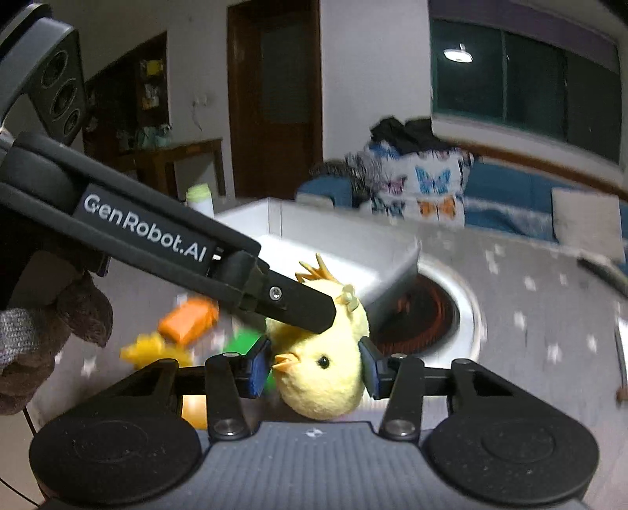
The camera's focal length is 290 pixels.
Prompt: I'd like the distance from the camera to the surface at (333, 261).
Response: 492 millimeters

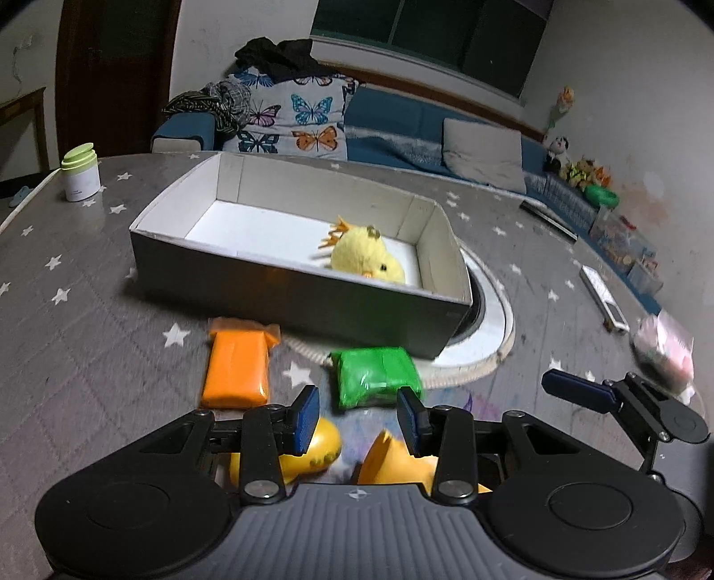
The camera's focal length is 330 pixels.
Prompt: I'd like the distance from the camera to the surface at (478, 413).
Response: 250 millimeters

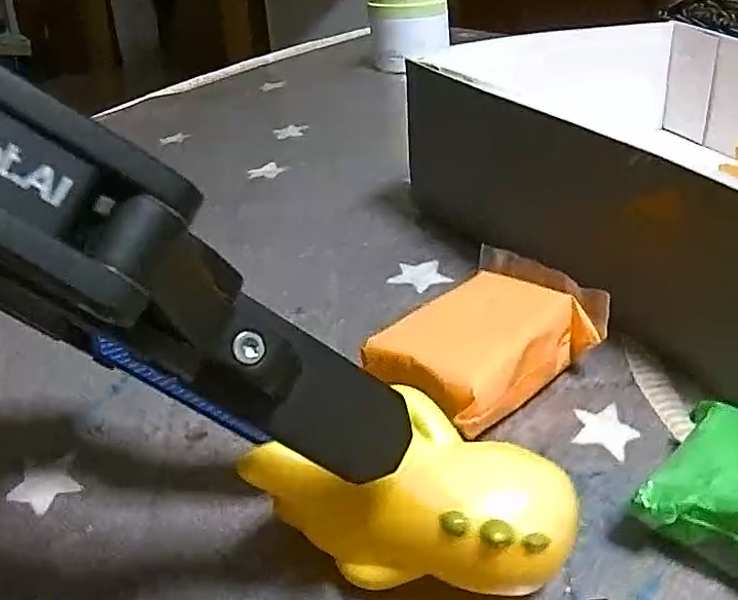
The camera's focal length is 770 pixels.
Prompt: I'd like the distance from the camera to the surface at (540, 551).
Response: 145 millimeters

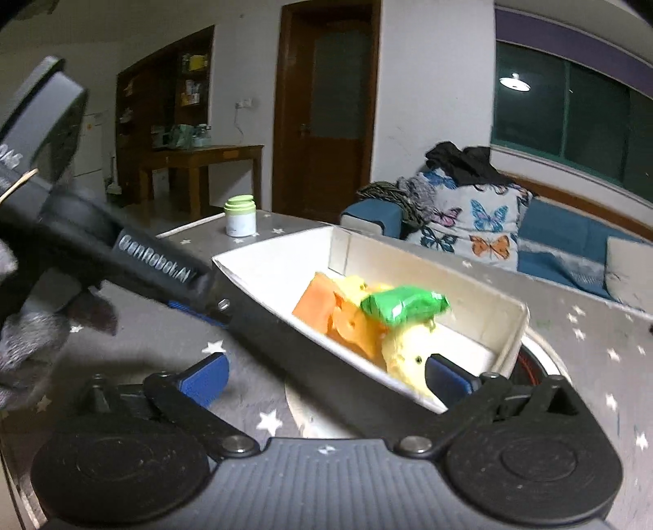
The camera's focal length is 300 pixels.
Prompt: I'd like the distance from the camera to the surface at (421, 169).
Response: 1712 millimeters

